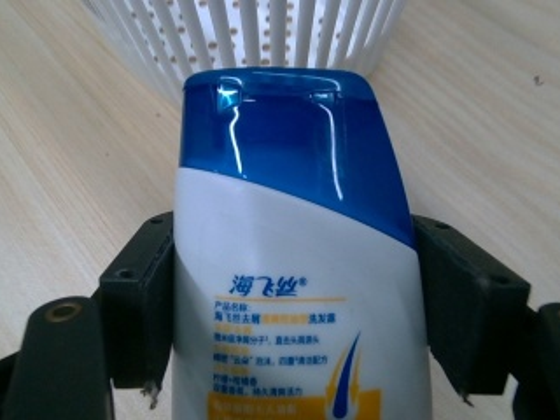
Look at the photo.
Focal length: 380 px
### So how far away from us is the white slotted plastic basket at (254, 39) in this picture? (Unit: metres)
0.111

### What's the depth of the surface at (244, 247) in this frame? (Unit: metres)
0.074

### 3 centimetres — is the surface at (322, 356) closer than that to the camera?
No.

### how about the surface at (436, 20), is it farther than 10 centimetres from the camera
Yes.

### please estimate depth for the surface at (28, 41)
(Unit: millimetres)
183

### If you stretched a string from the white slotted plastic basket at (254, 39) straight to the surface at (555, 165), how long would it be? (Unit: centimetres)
13.4

